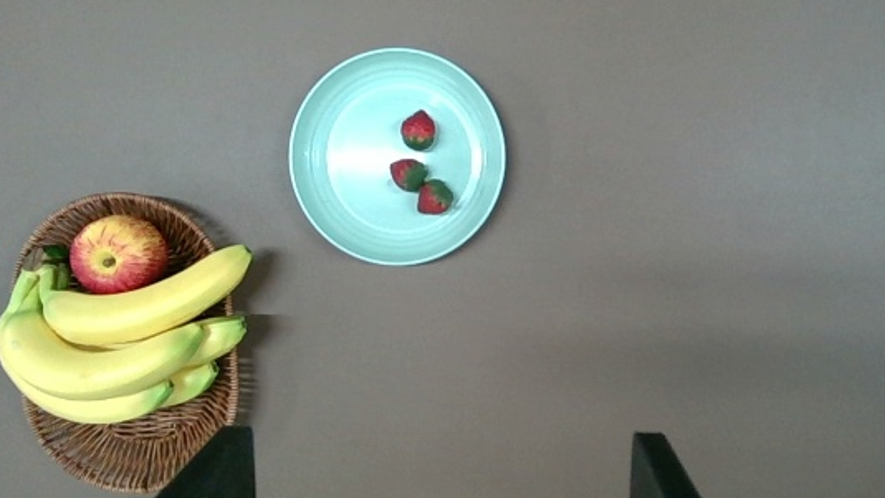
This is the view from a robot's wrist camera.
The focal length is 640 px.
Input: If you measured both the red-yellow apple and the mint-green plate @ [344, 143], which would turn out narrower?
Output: the red-yellow apple
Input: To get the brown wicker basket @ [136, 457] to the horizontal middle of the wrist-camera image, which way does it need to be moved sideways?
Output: right
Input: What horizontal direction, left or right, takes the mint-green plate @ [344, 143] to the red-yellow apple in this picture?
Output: left
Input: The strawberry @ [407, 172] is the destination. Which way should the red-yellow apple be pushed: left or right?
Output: right
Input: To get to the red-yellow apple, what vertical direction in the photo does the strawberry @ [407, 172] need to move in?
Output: down
